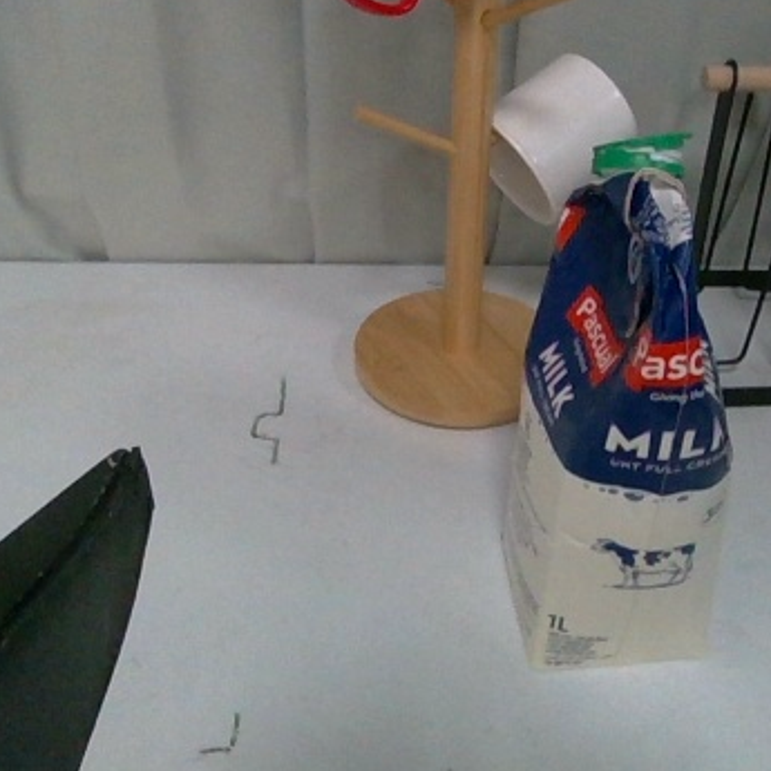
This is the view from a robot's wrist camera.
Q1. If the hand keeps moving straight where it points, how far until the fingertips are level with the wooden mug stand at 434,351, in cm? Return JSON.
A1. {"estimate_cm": 35.5}

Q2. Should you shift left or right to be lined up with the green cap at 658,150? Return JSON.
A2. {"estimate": "right"}

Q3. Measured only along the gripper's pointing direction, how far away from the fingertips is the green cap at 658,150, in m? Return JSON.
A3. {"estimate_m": 0.201}

